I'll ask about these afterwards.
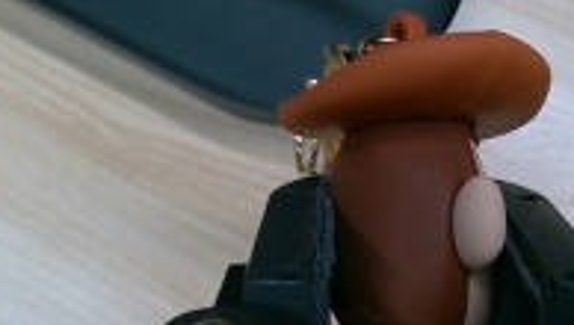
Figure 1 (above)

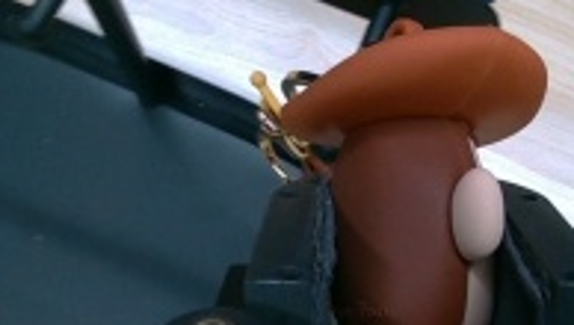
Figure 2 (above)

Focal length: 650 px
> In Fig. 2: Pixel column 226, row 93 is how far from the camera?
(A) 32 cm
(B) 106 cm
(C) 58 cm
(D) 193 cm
A
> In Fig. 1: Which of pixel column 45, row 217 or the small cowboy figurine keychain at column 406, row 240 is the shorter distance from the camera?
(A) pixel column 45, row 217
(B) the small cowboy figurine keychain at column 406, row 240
B
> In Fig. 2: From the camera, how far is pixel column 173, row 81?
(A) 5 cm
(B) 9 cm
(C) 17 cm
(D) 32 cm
D
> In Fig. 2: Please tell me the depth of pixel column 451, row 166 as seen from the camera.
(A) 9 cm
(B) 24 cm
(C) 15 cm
A
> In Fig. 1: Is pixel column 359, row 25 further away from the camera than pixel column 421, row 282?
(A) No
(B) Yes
B
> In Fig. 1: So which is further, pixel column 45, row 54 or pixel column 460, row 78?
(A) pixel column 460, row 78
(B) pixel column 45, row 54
B
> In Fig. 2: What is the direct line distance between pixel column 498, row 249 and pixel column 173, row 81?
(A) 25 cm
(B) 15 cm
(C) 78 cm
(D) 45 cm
A
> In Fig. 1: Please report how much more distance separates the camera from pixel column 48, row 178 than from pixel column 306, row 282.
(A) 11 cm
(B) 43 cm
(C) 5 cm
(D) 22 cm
D
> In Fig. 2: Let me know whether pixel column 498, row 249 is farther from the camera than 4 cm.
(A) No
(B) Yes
B
